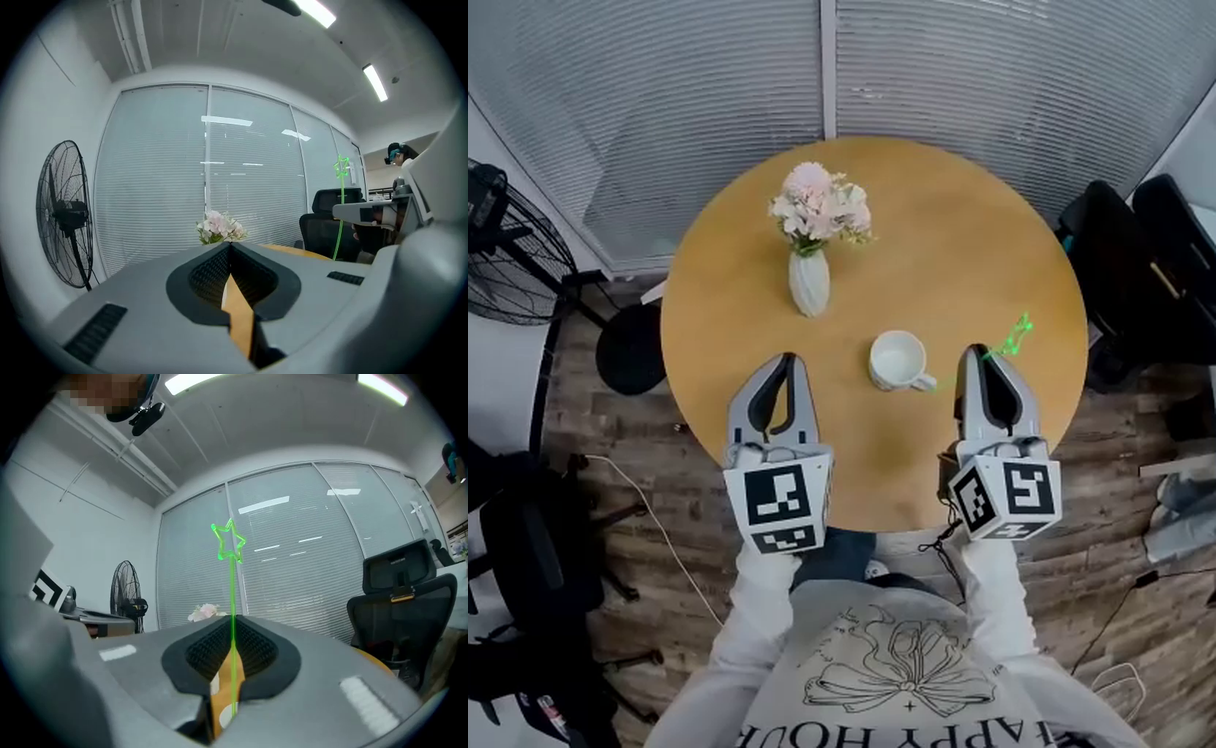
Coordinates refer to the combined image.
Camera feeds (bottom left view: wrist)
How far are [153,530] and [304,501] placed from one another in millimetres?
2056

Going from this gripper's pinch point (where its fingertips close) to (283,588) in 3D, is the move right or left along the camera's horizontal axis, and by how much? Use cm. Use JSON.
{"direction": "right", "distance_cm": 39.0}

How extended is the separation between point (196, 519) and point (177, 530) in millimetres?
298

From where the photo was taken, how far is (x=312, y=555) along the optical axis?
0.78 metres

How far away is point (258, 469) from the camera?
1.12 metres

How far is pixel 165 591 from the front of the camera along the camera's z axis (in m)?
1.19

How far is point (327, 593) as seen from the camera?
2.230ft

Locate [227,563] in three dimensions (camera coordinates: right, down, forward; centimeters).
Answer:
(-5.5, 2.6, 100.3)

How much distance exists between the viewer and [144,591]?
3.968 ft

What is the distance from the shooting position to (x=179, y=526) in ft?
4.40

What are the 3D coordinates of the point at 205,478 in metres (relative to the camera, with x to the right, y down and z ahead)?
(-0.423, -1.210, 1.387)

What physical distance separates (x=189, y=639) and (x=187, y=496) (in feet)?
5.77

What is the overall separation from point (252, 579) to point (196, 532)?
31.79 inches

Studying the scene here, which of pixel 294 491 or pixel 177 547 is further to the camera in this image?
pixel 177 547

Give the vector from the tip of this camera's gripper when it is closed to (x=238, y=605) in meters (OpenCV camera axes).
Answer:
(0.048, 0.318, 0.777)

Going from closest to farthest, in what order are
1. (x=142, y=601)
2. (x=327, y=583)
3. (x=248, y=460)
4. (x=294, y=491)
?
(x=327, y=583)
(x=142, y=601)
(x=294, y=491)
(x=248, y=460)

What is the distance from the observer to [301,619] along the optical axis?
702 millimetres

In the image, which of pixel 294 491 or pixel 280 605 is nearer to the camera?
pixel 280 605

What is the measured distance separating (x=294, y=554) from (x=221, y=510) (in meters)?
0.87

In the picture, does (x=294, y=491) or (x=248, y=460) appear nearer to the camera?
(x=294, y=491)

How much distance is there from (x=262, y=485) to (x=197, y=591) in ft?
4.34

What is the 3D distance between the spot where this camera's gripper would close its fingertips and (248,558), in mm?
849

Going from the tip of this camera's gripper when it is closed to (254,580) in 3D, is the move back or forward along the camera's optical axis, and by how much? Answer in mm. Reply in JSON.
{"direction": "forward", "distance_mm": 779}

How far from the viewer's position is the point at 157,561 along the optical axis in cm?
134.1

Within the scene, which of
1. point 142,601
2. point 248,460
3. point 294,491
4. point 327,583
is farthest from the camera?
point 248,460

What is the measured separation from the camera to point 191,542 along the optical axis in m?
1.20

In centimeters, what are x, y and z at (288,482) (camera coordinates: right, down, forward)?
(59.7, -84.7, 97.5)
